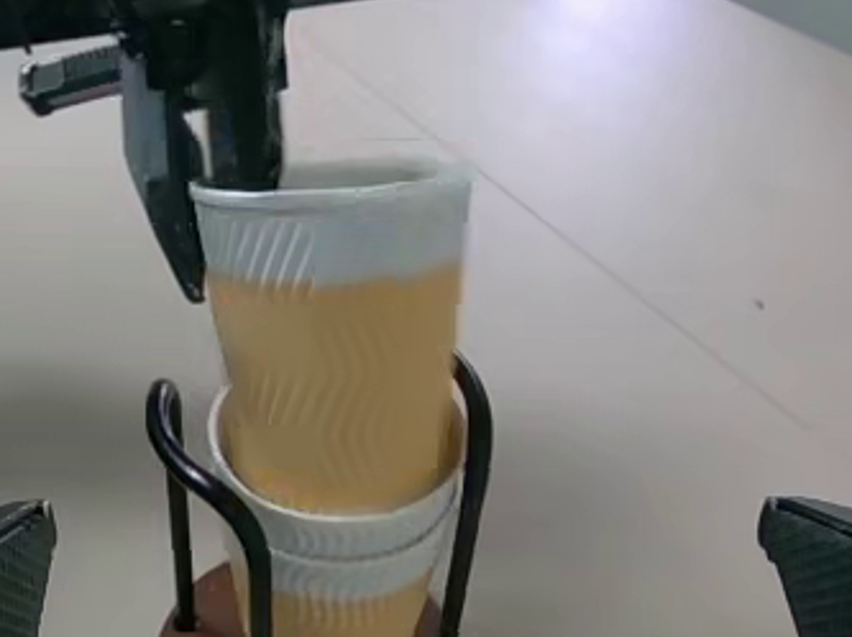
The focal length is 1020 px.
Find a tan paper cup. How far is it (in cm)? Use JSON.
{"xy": [333, 272], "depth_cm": 21.9}
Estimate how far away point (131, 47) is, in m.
0.273
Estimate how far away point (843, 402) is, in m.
0.452
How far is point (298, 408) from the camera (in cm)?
24.1
